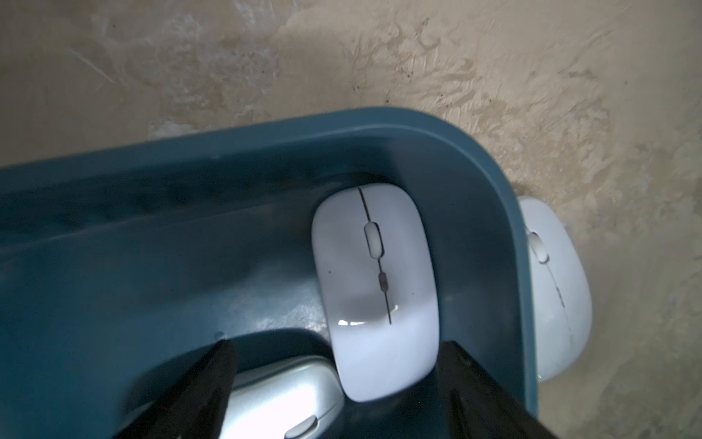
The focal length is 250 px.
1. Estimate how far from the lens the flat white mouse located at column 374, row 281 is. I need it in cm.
11
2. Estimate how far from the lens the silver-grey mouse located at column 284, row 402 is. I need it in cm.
12
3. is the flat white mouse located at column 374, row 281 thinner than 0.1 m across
Yes
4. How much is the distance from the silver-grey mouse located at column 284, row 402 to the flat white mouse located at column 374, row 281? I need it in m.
0.07
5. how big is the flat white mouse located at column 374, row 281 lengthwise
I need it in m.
0.09
